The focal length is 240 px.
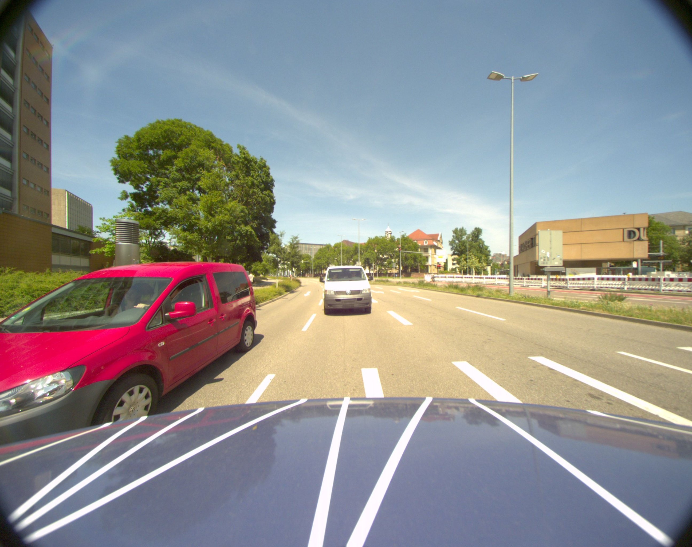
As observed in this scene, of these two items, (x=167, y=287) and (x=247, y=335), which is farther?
(x=247, y=335)

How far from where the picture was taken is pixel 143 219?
2834cm

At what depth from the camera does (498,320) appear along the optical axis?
7.96 meters

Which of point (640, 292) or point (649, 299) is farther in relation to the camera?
point (640, 292)

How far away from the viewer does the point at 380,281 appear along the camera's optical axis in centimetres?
3726

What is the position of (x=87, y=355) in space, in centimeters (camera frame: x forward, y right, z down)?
(217, -232, 71)

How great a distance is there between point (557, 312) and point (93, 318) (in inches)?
495

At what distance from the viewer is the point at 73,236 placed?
1982 cm

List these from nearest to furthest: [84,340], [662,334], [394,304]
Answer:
[84,340] < [662,334] < [394,304]

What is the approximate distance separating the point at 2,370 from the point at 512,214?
16.8m

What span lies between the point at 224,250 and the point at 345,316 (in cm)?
529

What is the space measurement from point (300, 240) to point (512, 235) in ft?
80.6

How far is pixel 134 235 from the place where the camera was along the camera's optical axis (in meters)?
12.9

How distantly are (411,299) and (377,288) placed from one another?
38.5 feet

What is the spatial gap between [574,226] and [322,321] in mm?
33694

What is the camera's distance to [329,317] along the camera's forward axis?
9608mm

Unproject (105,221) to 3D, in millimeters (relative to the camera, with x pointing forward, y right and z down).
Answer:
(15445, -15390, -3475)

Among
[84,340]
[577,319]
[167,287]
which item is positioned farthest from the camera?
[577,319]

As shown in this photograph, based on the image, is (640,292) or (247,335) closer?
(247,335)

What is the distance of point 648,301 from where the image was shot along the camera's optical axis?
1270cm

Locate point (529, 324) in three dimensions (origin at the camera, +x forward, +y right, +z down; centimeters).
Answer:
(743, 557, 146)

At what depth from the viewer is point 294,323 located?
28.3 feet

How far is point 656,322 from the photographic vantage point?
6.57 meters
